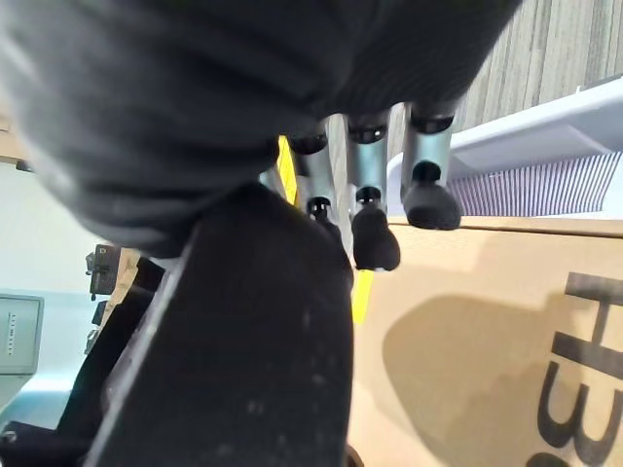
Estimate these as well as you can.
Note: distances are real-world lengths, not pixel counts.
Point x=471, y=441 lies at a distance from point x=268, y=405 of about 241mm.
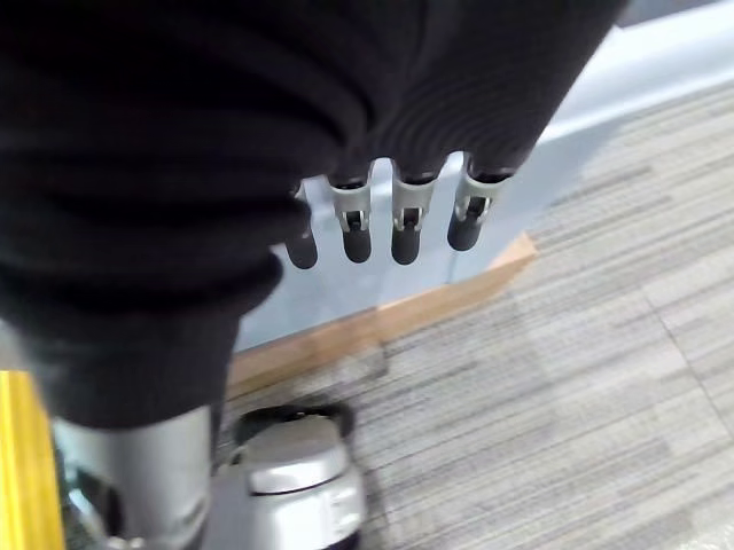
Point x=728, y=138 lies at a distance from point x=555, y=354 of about 586mm.
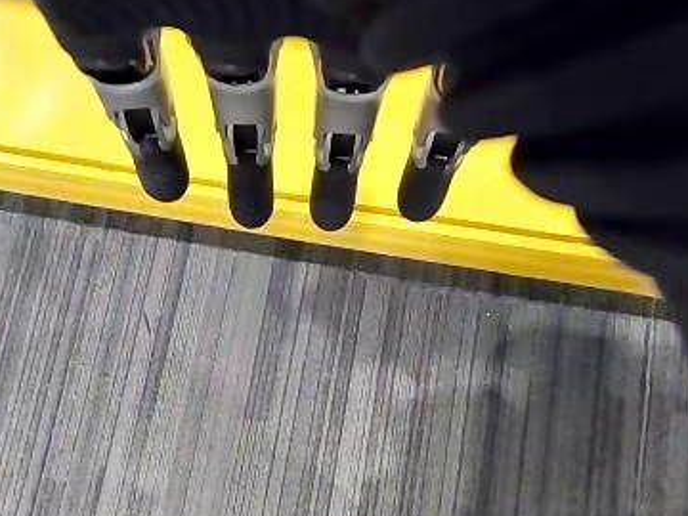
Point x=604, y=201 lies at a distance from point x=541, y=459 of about 591mm.
